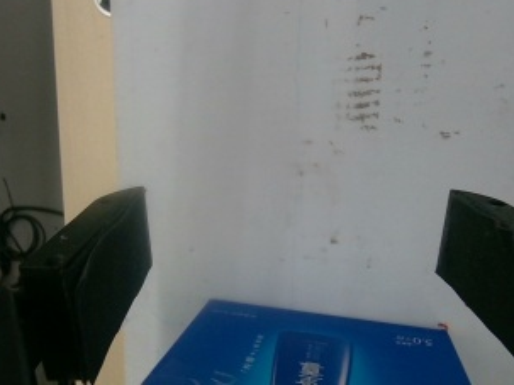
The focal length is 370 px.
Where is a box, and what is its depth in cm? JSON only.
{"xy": [245, 345], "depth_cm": 32.8}
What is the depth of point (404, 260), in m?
0.361
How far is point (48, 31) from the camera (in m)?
1.153
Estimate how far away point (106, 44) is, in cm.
42.3
